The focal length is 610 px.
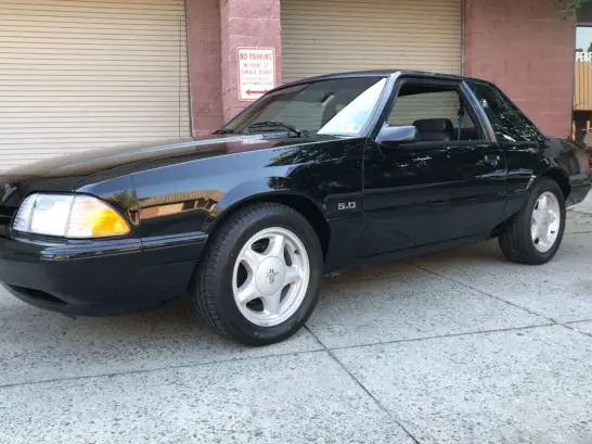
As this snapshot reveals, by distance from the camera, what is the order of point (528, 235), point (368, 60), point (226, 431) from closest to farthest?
point (226, 431), point (528, 235), point (368, 60)

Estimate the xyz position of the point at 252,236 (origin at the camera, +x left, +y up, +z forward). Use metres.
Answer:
(0.23, -0.07, 3.18)

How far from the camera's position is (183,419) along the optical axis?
99.0 inches

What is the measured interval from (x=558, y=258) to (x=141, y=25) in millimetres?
6492

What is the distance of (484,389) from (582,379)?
519mm

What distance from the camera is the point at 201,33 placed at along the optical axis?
8961 mm

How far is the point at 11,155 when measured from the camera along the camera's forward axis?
857cm

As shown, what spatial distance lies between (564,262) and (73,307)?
4382 millimetres

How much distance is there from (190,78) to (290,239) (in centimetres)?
626

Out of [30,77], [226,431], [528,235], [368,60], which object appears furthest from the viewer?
[368,60]

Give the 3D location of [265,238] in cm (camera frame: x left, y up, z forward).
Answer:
(17, -9, 336)

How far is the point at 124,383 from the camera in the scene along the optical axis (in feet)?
9.47

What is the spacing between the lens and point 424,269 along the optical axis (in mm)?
5207

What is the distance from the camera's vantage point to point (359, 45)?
9.96 metres

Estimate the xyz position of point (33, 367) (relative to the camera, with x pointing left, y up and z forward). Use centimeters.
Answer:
(136, -75, 309)

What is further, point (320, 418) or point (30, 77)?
point (30, 77)

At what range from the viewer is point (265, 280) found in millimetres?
3272

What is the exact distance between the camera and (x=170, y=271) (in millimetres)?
2939

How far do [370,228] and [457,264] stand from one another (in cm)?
192

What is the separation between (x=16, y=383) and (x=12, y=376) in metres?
0.12

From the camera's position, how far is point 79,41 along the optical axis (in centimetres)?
862

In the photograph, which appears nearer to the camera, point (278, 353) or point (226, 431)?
point (226, 431)

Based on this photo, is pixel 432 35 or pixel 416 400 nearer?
pixel 416 400
